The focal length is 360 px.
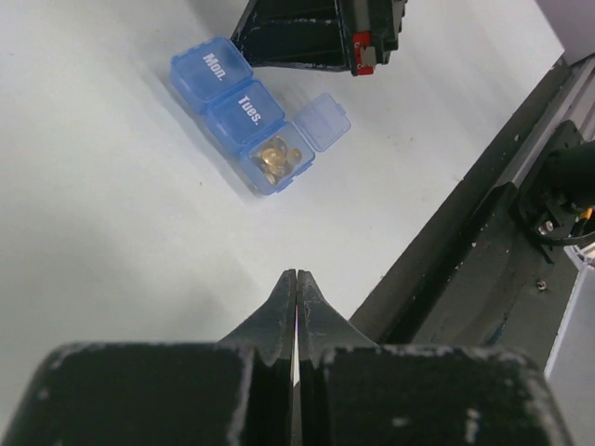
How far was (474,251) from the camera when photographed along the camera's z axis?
11.55 inches

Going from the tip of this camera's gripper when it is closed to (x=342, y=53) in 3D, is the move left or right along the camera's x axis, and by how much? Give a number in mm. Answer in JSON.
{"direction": "right", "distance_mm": 23}

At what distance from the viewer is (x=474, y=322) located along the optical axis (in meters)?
0.272

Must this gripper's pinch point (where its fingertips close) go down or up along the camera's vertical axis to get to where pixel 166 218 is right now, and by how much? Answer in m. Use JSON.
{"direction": "up", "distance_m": 0.021}

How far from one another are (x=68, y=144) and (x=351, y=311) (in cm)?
17.6

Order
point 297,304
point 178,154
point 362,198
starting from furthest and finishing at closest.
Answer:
point 362,198 → point 178,154 → point 297,304

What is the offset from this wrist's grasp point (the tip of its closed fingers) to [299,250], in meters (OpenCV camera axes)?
(0.001, -0.003, 0.066)

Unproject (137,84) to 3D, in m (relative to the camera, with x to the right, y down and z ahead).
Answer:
(-0.086, -0.075, 0.190)

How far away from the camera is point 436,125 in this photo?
312 mm

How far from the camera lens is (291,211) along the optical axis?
0.219m

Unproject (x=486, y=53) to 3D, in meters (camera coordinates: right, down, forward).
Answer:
(0.203, -0.188, 0.392)

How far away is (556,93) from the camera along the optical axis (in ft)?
1.600

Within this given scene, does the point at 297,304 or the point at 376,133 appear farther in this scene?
the point at 376,133

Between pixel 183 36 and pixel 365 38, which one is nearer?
pixel 365 38

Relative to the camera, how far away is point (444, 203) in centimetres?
29.8

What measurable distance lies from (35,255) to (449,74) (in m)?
0.354

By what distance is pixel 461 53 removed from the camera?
0.364 meters

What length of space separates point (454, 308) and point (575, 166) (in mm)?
210

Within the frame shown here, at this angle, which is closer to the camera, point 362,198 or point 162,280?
point 162,280

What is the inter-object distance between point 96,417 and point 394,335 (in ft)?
0.771

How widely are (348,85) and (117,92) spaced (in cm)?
15.8

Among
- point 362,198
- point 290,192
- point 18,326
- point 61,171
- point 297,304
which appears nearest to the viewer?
point 297,304

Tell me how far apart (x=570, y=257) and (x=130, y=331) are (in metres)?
0.398

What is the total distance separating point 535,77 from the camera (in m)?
0.438

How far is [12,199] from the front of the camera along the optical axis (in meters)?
0.151

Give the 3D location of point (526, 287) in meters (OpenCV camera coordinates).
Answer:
(0.196, 0.053, 0.313)

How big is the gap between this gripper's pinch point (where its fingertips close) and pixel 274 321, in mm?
58
